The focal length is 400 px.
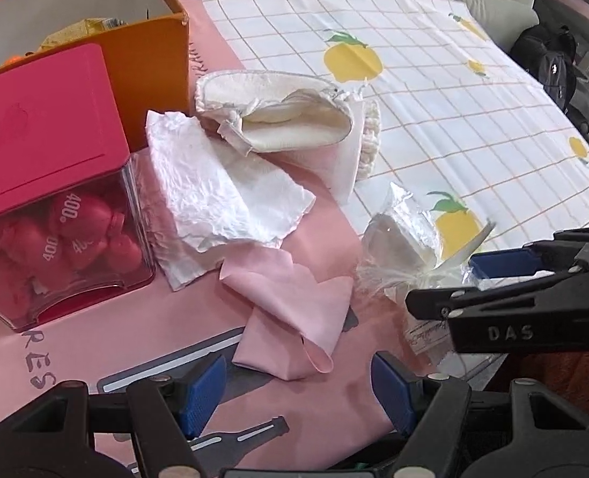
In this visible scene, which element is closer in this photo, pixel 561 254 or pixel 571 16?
pixel 561 254

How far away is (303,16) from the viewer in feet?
1.561

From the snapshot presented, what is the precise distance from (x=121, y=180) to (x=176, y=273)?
3.61 inches

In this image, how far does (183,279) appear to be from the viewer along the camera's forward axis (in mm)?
251

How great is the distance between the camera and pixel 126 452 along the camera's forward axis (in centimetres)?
18.6

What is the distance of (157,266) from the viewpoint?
260 millimetres

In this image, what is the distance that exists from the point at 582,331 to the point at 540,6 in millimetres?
1443

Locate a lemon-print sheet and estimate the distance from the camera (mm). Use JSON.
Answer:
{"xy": [457, 84], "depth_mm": 453}

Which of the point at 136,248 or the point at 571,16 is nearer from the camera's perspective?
the point at 136,248

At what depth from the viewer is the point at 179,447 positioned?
67 millimetres

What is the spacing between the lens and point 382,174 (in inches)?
13.43

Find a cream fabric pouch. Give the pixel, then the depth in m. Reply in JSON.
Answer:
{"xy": [291, 117], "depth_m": 0.285}

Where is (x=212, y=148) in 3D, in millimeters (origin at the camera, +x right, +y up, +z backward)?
(-58, 65, -275)

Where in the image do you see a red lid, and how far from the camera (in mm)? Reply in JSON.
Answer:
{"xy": [23, 158], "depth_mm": 152}

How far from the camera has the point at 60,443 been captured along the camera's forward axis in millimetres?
60

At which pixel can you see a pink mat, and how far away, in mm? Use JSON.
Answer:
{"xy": [71, 357], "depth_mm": 215}

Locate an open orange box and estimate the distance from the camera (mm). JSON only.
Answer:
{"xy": [147, 41], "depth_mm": 230}

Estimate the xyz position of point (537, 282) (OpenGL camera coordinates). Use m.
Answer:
(0.110, -0.018, -0.157)

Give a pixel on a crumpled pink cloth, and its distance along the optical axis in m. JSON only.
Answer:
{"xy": [291, 320], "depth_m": 0.223}

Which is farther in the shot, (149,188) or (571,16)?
(571,16)

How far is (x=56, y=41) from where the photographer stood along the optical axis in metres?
0.293

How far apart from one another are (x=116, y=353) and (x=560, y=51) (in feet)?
3.958

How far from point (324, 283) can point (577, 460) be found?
222mm
